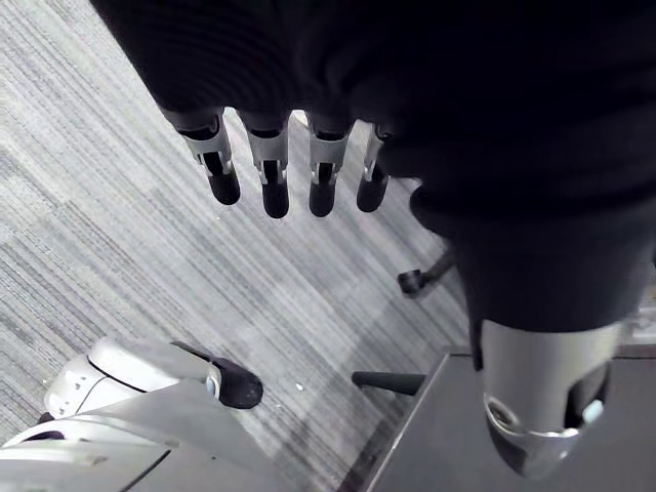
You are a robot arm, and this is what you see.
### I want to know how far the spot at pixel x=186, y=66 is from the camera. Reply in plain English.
From where the picture was taken, the spot at pixel x=186, y=66 is about 0.068 m away.

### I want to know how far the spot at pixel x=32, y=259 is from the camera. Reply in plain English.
From where the picture was taken, the spot at pixel x=32, y=259 is about 0.468 m away.

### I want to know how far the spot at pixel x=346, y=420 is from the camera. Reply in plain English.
From where the picture was taken, the spot at pixel x=346, y=420 is about 0.625 m away.

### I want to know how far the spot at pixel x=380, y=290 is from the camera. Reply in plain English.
From where the picture was taken, the spot at pixel x=380, y=290 is about 0.719 m away.

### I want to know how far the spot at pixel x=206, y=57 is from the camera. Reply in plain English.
From where the picture was taken, the spot at pixel x=206, y=57 is about 0.065 m away.

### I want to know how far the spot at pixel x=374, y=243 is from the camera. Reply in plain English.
From where the picture was taken, the spot at pixel x=374, y=243 is about 0.739 m away.

